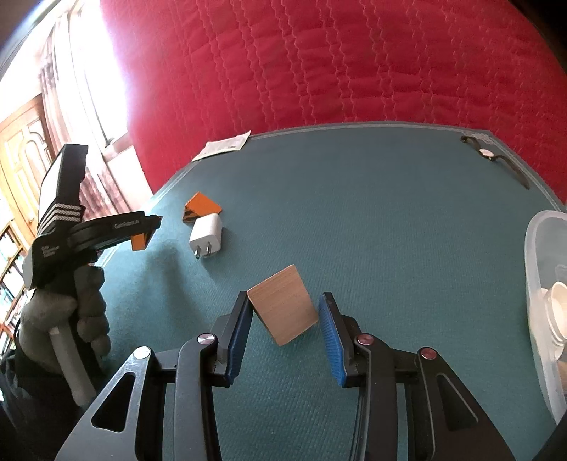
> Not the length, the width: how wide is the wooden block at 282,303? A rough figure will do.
3 cm.
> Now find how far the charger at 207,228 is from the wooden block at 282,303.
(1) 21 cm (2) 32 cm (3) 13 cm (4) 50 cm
3
